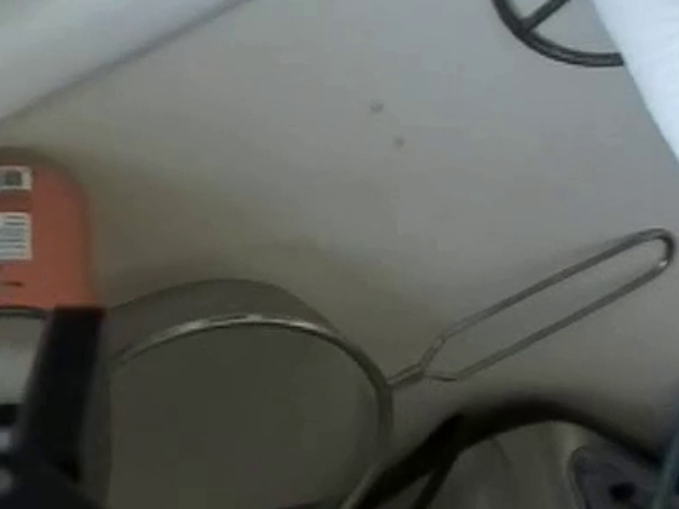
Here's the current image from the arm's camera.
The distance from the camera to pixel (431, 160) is 0.578 meters.
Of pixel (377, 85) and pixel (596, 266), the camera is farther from pixel (596, 266).
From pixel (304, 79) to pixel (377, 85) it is 0.033 meters.
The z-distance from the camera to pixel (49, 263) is 0.481 meters.
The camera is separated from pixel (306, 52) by 0.519 meters.
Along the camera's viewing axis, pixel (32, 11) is 0.479 meters out.
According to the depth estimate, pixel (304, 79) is 0.530 meters from the camera.
